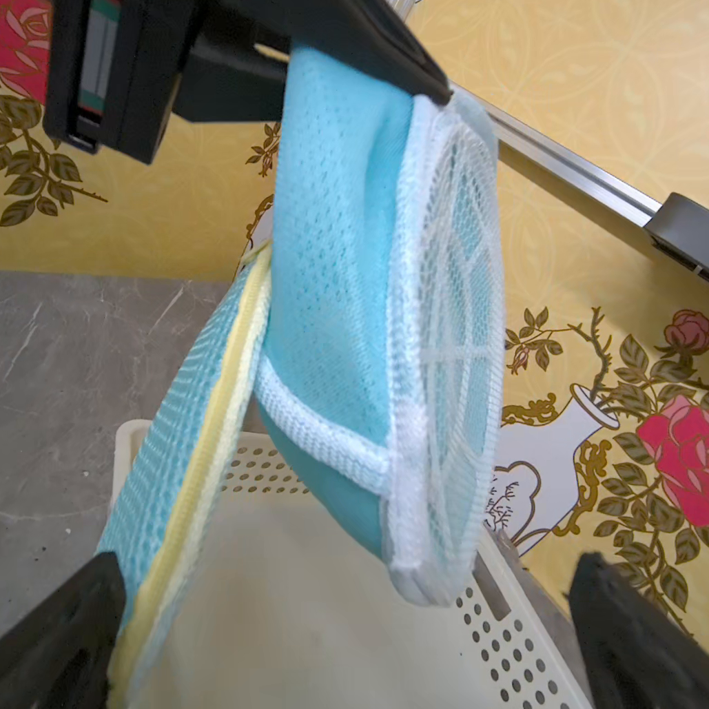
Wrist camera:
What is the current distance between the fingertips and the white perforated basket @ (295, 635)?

35.0cm

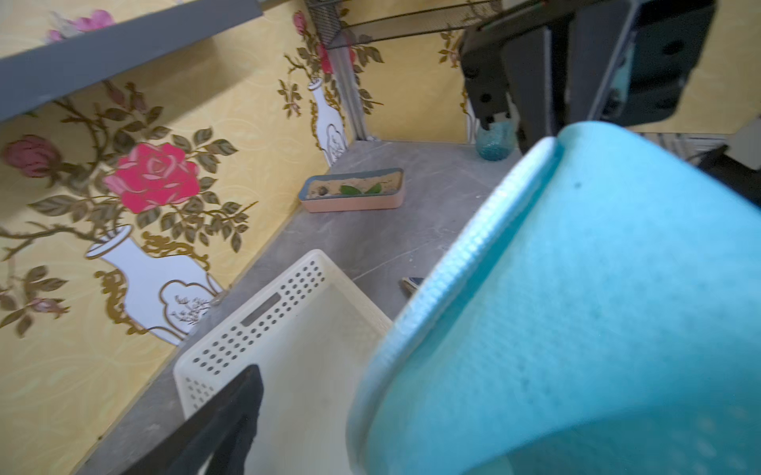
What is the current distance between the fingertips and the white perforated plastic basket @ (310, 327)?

39.7cm

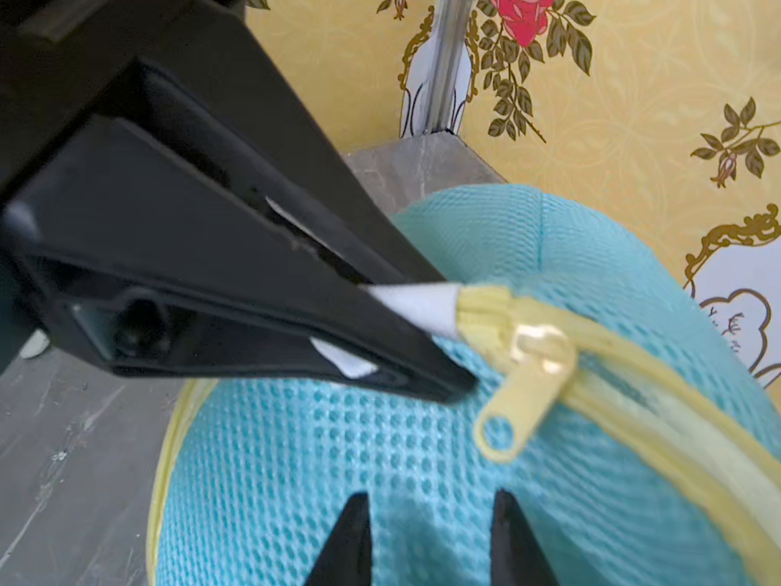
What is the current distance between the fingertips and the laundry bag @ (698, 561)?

4.6cm

